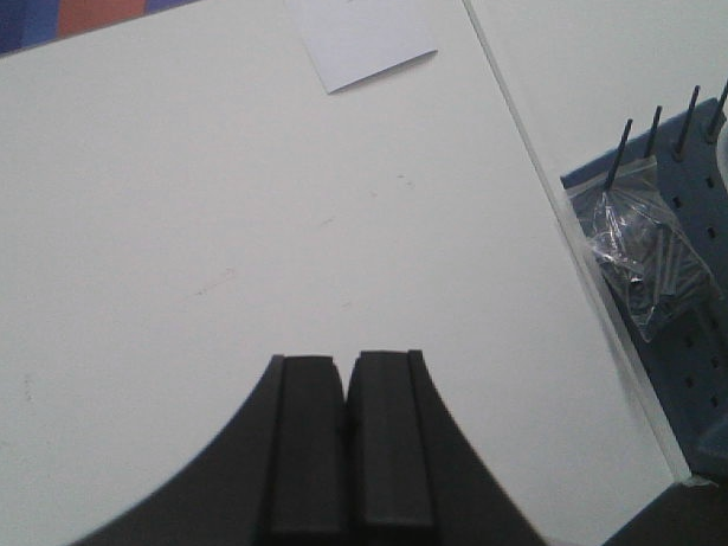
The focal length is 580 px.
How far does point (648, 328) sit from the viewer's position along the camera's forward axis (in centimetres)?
94.2

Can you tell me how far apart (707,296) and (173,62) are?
0.914 metres

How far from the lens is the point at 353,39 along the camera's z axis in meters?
0.880

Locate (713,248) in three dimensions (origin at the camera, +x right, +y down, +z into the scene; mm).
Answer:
(634, -46, 1094)

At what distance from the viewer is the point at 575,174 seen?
1.002 meters

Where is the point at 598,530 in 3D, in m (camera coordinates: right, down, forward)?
(0.383, 0.421, 0.998)

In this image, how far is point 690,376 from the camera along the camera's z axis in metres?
1.051

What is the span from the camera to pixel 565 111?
1.023 m

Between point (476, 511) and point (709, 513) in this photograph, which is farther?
point (709, 513)

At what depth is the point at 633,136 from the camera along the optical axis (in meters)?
1.069

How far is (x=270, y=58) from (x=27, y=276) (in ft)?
1.426

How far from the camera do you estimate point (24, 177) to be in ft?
2.314

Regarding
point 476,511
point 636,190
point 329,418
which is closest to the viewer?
point 476,511

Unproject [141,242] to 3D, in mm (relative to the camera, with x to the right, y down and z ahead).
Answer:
(-289, -40, 751)

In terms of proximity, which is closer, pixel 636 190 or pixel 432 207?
pixel 432 207

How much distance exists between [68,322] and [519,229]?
68.6cm

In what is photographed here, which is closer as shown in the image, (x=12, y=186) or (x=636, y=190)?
(x=12, y=186)

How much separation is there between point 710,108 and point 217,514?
128.2cm

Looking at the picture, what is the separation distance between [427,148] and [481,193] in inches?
4.59

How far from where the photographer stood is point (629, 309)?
0.959m

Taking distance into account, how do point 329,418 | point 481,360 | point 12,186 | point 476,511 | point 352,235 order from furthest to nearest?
point 481,360, point 352,235, point 12,186, point 329,418, point 476,511

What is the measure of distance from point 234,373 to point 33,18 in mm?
519

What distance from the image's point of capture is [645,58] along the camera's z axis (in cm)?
110.1
